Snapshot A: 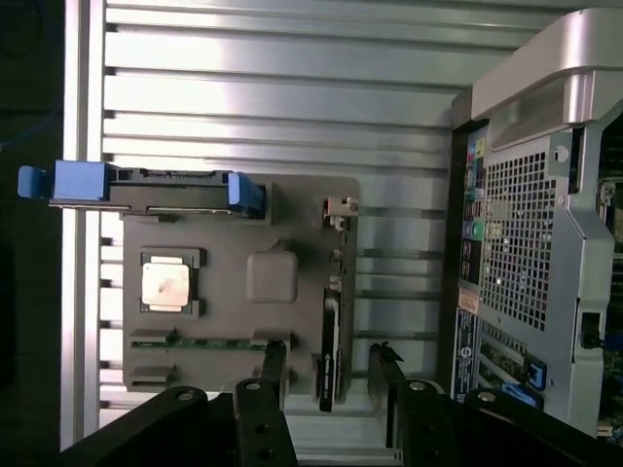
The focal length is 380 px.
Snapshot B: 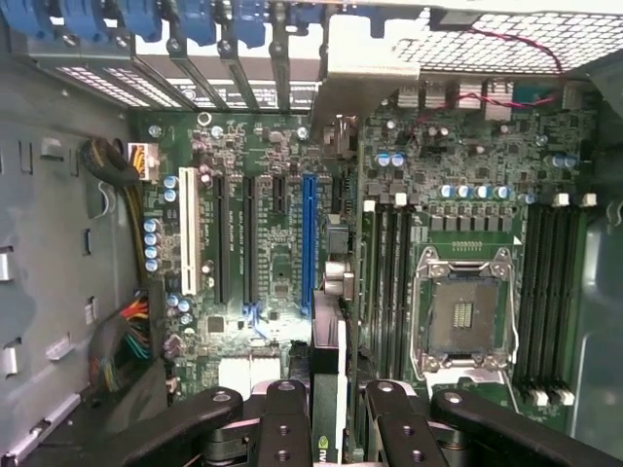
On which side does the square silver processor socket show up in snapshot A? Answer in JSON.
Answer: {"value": "left"}
